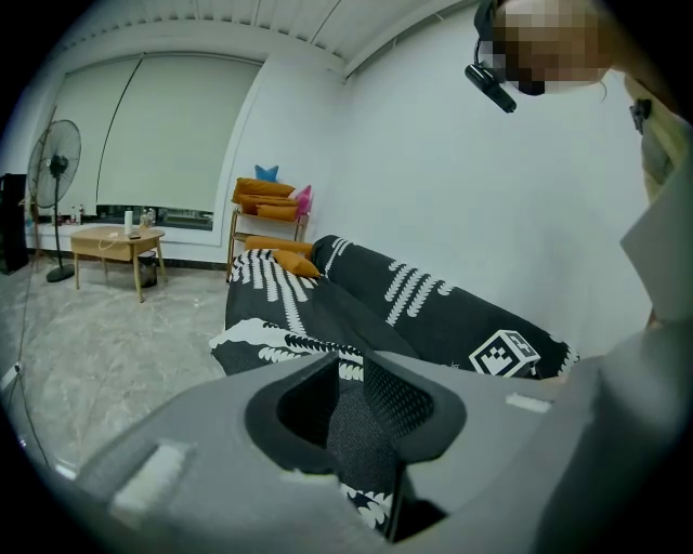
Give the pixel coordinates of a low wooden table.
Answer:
(114, 240)

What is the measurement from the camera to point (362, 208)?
104.6 cm

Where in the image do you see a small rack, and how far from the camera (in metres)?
[252, 218], 1.368 metres

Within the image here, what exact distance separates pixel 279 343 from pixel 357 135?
5.099 feet

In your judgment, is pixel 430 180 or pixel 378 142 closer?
pixel 430 180

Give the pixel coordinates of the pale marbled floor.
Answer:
(97, 335)

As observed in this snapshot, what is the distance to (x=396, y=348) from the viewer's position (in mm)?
527

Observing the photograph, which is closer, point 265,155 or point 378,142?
point 378,142

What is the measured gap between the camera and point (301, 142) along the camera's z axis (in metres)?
1.380

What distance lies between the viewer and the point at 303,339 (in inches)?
17.49

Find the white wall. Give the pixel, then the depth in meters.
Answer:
(433, 162), 0.622 meters

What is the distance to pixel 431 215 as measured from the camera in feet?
2.105

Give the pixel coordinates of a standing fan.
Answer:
(56, 150)

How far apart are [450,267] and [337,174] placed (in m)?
1.290

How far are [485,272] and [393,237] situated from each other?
463 millimetres

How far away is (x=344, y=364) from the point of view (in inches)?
15.20

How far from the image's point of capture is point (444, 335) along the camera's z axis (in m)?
0.473

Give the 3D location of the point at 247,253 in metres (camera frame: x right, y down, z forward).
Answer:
(-0.677, -0.141, 1.015)

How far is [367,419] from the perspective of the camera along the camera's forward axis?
27.1 cm

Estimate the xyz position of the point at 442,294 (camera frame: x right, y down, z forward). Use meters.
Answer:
(0.335, 0.072, 0.526)

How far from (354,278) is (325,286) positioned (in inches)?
6.78

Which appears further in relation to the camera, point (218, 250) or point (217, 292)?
point (218, 250)
